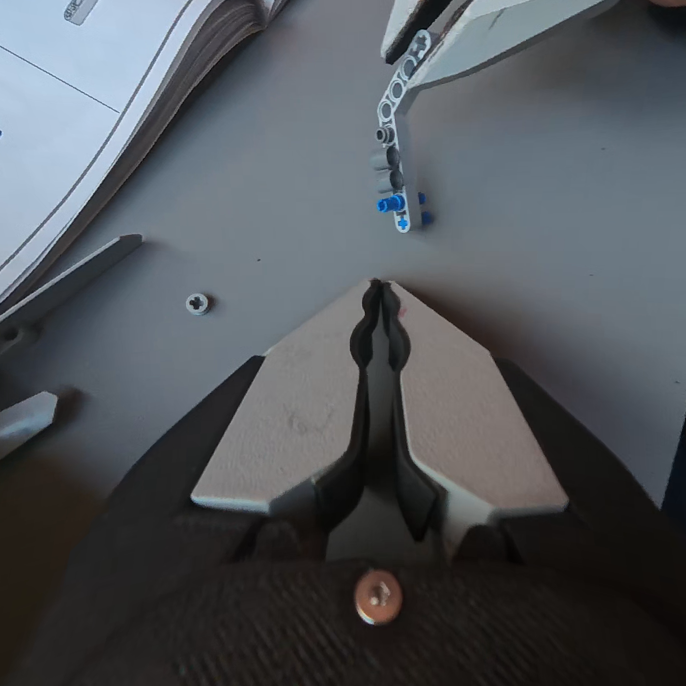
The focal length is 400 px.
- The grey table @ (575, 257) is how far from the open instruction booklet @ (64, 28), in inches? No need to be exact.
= 9
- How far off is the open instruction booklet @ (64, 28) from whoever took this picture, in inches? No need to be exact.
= 6
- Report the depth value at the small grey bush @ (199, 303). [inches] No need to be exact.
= 6
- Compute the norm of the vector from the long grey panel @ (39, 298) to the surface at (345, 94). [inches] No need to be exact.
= 6
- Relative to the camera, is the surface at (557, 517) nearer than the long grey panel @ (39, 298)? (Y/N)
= Y
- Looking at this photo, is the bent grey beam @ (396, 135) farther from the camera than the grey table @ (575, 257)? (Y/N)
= N
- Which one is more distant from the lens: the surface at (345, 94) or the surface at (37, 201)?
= surface at (345, 94)
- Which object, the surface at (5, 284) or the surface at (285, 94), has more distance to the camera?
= surface at (285, 94)
